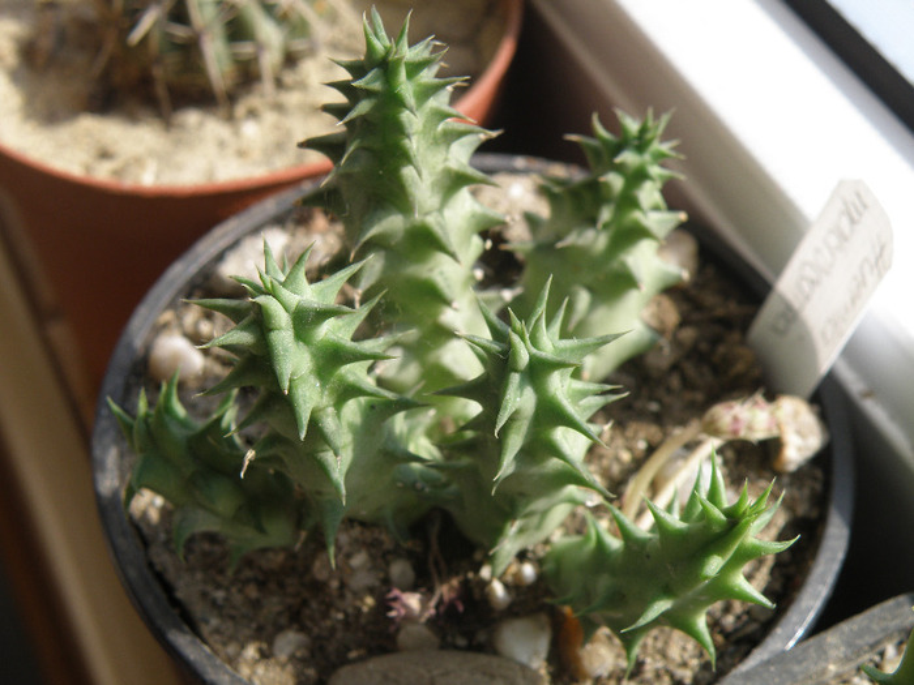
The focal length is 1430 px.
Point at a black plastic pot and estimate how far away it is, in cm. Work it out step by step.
Position in the image: (129, 390)
Edge pixels: (98, 422), (845, 521)
Apparent size = √((845 - 98)² + (521 - 422)²) = 754 px
True size ≈ 10.6 cm
Distance = focal length · true size / apparent size = 1430 · 10.6 / 754 = 20.1 cm
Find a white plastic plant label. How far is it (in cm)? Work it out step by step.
Position in the image: (821, 291)
Edge pixels: (774, 390), (871, 192)
Apparent size = √((871 - 774)² + (390 - 192)²) = 220 px
True size ≈ 3.1 cm
Distance = focal length · true size / apparent size = 1430 · 3.1 / 220 = 20.1 cm
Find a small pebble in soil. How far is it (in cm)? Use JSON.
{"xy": [524, 638], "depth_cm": 19.3}
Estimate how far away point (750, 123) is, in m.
0.22
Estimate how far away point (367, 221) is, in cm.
17.6
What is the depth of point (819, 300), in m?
0.20
